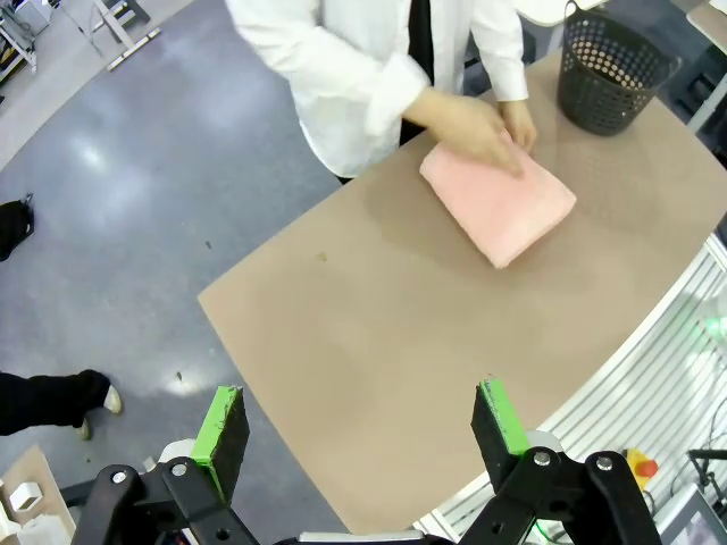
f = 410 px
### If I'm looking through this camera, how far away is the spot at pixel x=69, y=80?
Around 248.9cm

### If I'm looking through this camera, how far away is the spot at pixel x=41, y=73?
Around 261.6cm

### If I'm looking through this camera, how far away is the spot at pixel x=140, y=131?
Around 217.7cm

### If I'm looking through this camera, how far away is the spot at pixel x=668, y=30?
Around 194.8cm

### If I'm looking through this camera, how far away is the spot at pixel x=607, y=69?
Around 79.6cm

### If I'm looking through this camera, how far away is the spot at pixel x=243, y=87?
Around 214.7cm

